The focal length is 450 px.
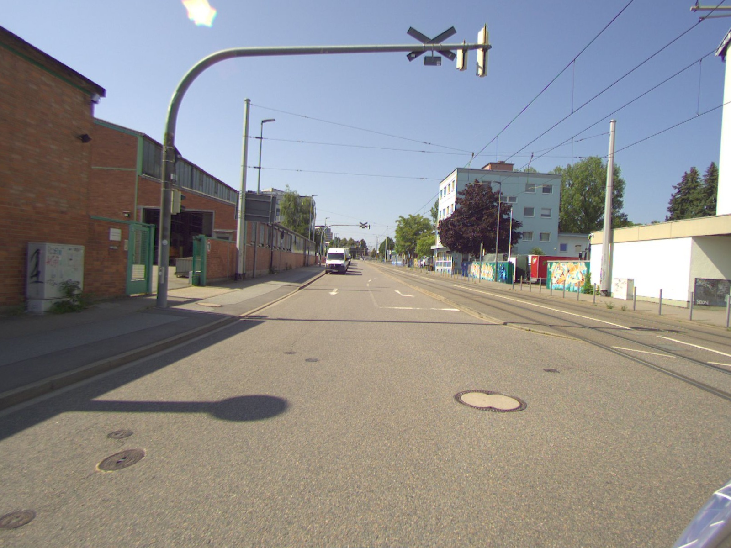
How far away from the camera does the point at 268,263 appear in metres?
33.8

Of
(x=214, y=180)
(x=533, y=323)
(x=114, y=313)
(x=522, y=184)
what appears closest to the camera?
(x=114, y=313)

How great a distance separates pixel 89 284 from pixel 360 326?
22.1 feet

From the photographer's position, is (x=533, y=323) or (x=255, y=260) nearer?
(x=533, y=323)

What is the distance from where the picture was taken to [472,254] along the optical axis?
5230 centimetres

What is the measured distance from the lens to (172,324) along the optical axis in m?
9.12

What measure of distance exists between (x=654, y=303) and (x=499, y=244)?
3422cm

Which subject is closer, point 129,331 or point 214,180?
point 129,331

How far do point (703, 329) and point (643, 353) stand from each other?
6.06 meters

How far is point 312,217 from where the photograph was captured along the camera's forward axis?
76663mm

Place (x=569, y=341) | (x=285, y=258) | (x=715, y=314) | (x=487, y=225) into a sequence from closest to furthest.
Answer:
(x=569, y=341)
(x=715, y=314)
(x=285, y=258)
(x=487, y=225)

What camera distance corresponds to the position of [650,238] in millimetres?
21223

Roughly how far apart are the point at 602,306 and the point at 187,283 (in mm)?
17350

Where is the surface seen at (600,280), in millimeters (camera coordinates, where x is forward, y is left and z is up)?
(25548, -13201, -365)

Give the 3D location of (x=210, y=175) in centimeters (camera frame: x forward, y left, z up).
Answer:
(3836, 1310, 809)

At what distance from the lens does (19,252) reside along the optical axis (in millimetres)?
8950

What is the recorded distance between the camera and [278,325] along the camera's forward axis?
1035 centimetres

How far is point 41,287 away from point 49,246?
801mm

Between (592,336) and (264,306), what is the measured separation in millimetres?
9405

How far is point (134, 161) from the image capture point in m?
25.9

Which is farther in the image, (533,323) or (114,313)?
(533,323)

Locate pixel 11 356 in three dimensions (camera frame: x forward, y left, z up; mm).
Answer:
(5792, 4519, -1014)

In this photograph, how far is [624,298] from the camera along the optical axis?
22.1 m
